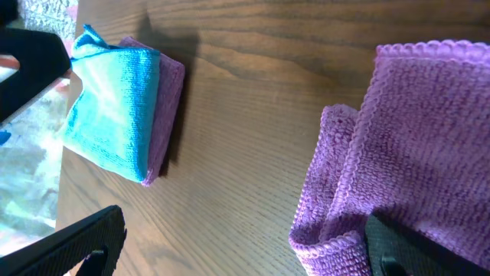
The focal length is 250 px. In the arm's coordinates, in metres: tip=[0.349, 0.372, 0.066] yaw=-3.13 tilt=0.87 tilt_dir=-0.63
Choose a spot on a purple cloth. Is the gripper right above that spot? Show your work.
Purple cloth: at (400, 165)
Where the gripper would land: (329, 199)
Offset right in the picture ≈ 0.045 m
Offset up in the picture ≈ 0.024 m
Picture right, in the arm's axes = (cos(yaw), sin(yaw)) = (cos(-3.13), sin(-3.13)) = (-1.000, -0.012)
Picture up, in the arm's axes = (-sin(yaw), cos(yaw)) = (0.012, -1.000)
Move = offset right × picture right + offset up × picture up = 0.045 × (-1.000, -0.012) + 0.024 × (0.012, -1.000) = (-0.045, -0.025) m
Goal = tip + move = (0.349, 0.372) + (-0.045, -0.025) = (0.304, 0.347) m
Distance to move = √((-0.045)² + (-0.025)²) = 0.051 m
Lined up (within 0.02 m)? 0.051 ≥ 0.02, so no
